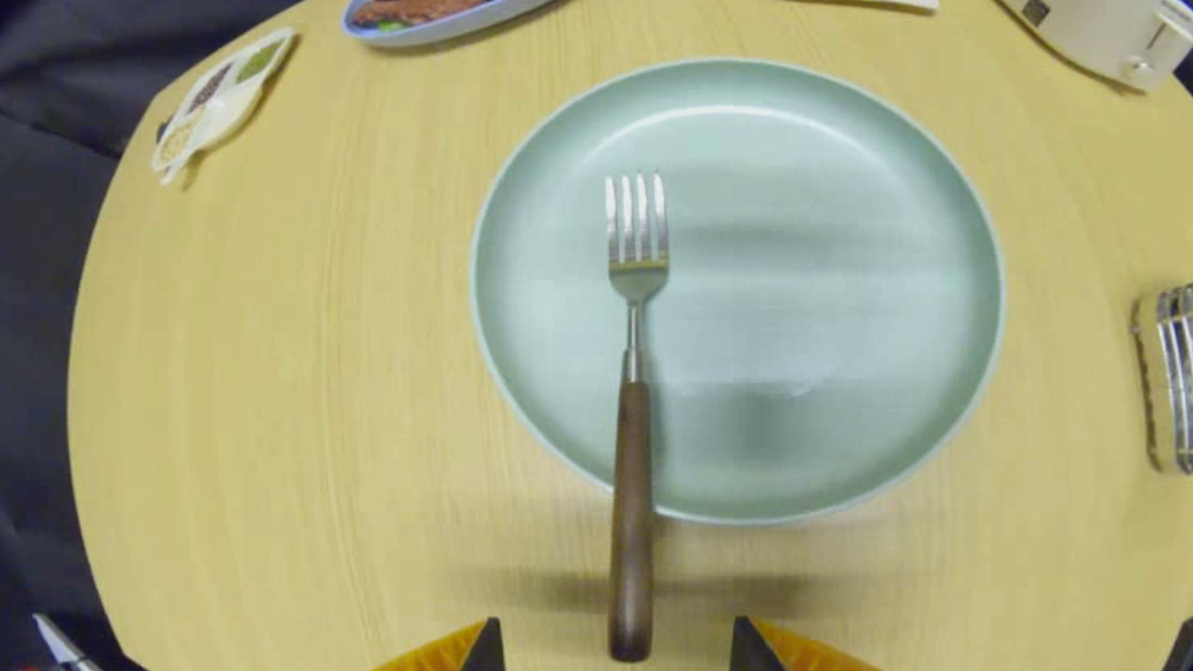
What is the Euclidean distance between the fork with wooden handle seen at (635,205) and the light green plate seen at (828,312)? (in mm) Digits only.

95

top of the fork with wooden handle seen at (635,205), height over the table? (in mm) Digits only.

55

